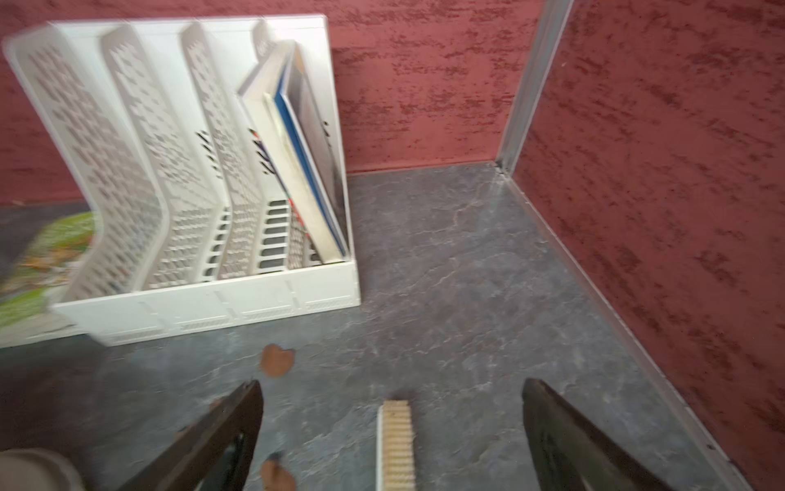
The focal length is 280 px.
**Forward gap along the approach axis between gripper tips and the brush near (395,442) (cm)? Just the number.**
9.5

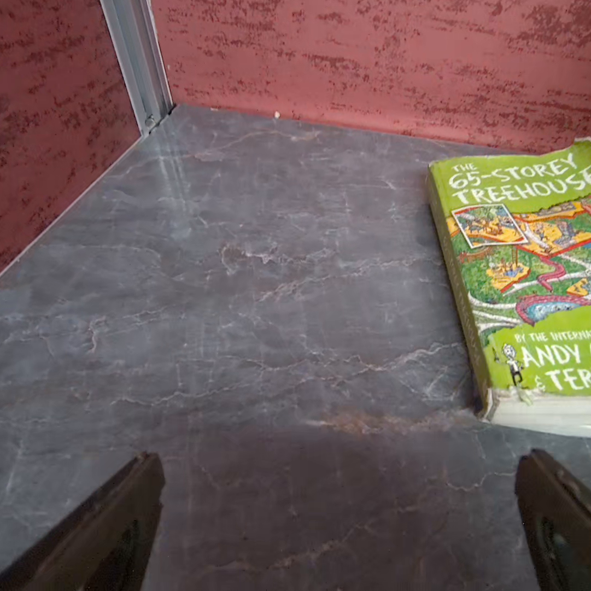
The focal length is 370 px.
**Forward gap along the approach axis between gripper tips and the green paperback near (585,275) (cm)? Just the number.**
12.5

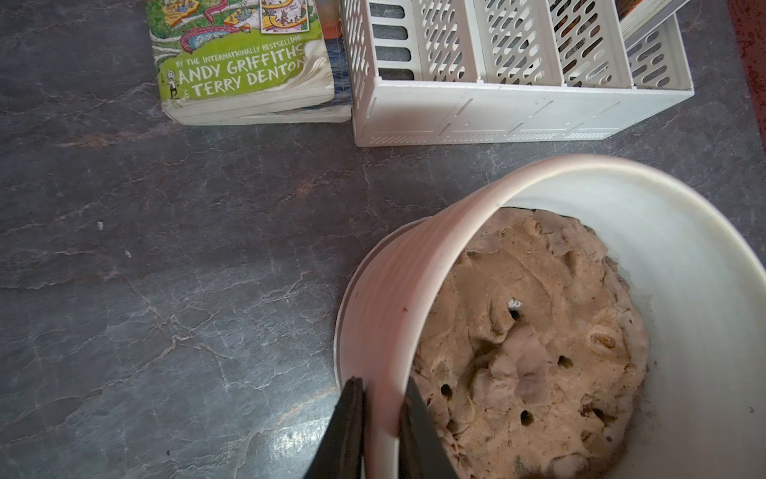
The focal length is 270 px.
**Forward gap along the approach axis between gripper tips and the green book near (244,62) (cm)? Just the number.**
18.4

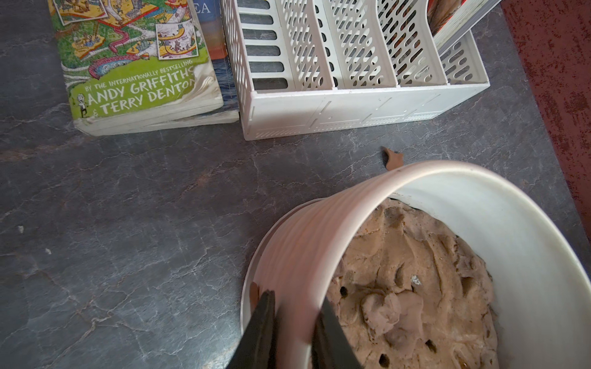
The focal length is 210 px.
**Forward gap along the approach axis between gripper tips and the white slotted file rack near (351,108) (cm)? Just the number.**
19.2

